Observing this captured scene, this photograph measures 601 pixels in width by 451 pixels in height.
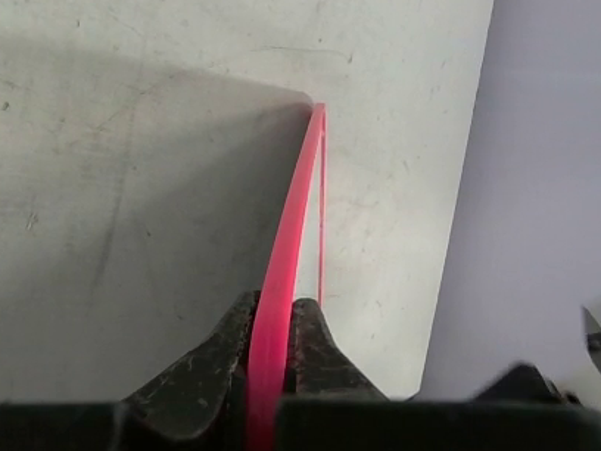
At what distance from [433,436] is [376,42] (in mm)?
474

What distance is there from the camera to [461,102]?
73.1cm

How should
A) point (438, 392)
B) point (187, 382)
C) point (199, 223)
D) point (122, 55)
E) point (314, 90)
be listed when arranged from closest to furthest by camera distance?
point (187, 382), point (122, 55), point (199, 223), point (314, 90), point (438, 392)

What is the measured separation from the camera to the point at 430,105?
62.8cm

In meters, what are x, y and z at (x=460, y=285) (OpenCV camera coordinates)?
(0.229, 0.086, 0.830)

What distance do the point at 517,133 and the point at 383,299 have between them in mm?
357

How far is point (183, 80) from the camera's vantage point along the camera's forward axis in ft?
0.946

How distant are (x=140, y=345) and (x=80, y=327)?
0.043 m

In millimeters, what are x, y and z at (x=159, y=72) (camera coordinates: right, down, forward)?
(-66, -72, 274)

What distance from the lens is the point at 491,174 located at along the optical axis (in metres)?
0.816

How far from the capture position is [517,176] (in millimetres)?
800

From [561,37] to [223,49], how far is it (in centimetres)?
63.3

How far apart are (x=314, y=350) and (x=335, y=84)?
1.145ft

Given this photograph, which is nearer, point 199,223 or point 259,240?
point 199,223

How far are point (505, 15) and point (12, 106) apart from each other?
76.0cm

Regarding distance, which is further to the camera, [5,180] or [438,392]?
[438,392]

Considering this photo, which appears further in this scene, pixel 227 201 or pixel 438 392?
pixel 438 392

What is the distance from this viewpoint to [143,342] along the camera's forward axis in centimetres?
29.7

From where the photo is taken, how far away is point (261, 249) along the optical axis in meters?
0.379

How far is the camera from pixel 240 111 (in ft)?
1.094

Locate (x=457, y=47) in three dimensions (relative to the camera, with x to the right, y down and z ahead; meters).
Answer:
(0.180, -0.203, 0.670)

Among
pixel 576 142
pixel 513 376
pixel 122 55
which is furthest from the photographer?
pixel 576 142

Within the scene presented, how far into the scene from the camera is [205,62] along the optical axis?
0.301 meters
